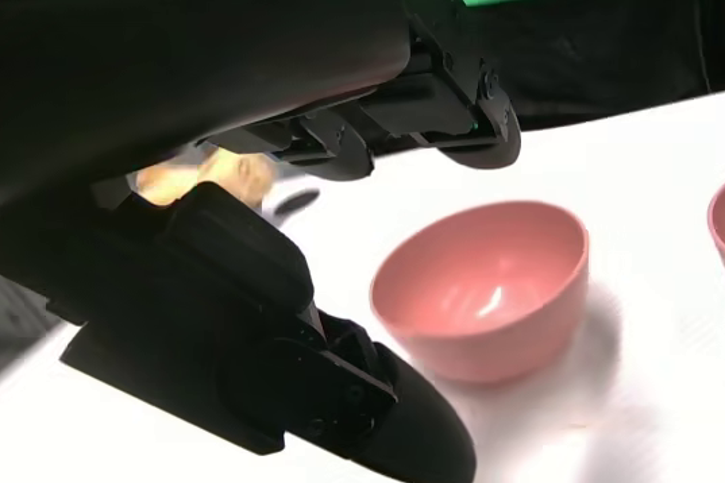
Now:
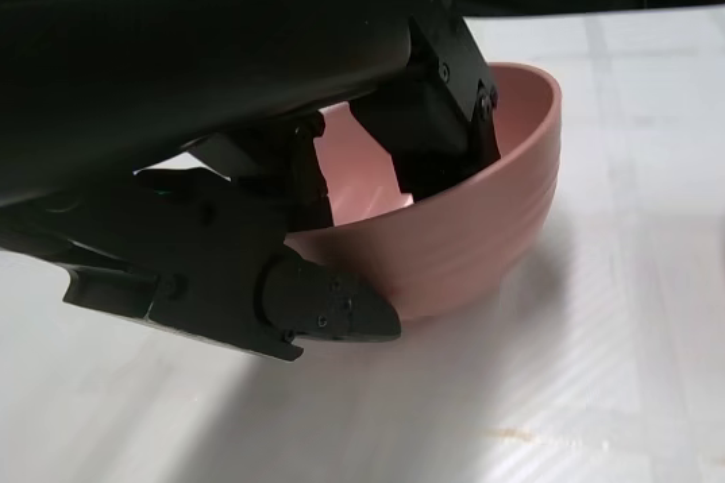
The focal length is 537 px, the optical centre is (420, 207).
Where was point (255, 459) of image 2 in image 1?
hidden
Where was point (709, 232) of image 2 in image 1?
[724, 279]
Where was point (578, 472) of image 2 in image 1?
[623, 446]
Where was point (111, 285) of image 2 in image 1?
on the gripper
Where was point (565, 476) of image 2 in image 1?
[614, 449]
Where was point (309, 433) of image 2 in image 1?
hidden
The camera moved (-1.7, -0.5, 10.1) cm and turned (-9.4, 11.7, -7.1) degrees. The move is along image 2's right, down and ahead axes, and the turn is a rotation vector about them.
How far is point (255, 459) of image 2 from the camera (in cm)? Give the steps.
In image 1: hidden, so can't triangulate
Depth by eye ≈ 16.0 cm
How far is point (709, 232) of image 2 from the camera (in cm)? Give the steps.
In image 1: (724, 279)
Lens distortion: small
With the camera's turn undone = (724, 279) rotated by (9.4, -11.7, 7.1) degrees = (585, 215)
Parallax in x = 585 - 709 = -124 px
Pixels from centre = 585 - 420 = 165 px
Depth = (focal length × move right - pixels from centre × move ahead) / parallax = (537 × (-1.7) - 165 × 10.1) / (-124) = (-912.9 - 1666.5) / (-124) = -2579.4 / (-124) = 20.8 cm
